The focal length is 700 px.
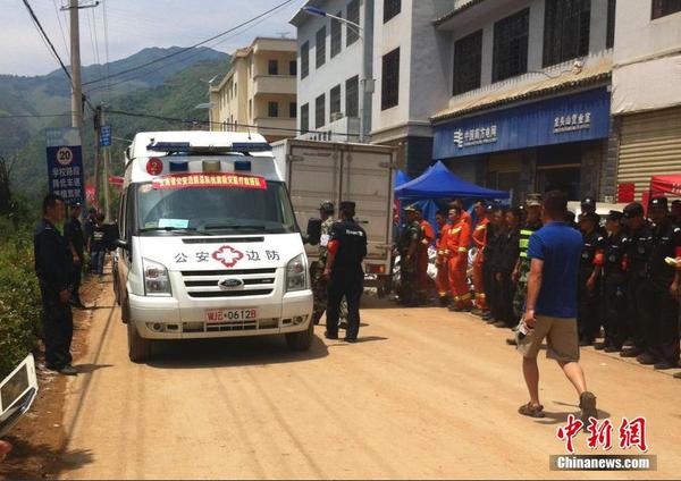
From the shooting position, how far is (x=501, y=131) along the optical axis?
19.8m

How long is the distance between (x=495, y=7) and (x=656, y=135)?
8956 millimetres

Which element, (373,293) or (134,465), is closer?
(134,465)

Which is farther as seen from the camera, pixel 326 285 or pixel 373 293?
pixel 373 293

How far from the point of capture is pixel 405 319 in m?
11.8

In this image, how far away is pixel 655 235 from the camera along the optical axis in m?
8.09

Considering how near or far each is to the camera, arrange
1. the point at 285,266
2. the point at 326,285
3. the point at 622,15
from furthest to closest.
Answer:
the point at 622,15
the point at 326,285
the point at 285,266

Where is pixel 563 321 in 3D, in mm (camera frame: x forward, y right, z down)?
(5723, 1824, 664)

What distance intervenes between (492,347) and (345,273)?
2.18 m

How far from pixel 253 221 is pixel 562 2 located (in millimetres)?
12861

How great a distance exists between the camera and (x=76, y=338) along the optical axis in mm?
9922

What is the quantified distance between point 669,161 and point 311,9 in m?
15.2

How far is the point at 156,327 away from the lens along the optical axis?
7668 millimetres

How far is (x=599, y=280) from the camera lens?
9.34 m

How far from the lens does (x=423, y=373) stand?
24.9 ft

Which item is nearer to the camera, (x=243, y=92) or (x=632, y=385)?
(x=632, y=385)

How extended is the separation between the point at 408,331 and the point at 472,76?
554 inches

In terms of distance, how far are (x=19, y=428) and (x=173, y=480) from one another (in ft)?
6.57

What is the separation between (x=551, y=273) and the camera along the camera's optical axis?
18.5ft

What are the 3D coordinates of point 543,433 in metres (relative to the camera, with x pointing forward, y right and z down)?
(5.50, 1.59, 1.52)

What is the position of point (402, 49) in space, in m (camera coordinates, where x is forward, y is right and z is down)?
(24.53, 2.17, -6.71)

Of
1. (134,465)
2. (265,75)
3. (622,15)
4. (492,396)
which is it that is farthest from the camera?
(265,75)

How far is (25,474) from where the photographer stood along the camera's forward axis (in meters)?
4.82
